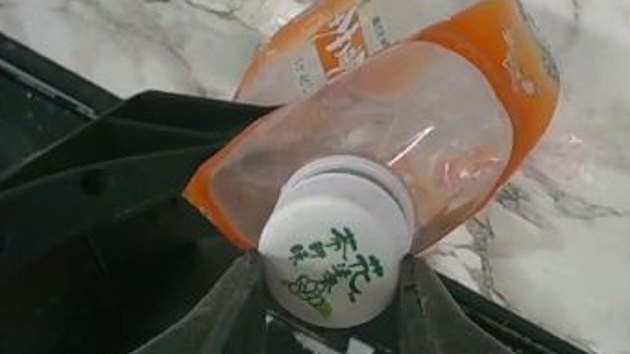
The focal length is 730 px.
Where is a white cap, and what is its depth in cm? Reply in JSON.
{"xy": [335, 240], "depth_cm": 14.4}
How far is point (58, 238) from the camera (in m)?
0.206
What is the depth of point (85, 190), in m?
0.217
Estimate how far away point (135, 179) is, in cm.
21.9
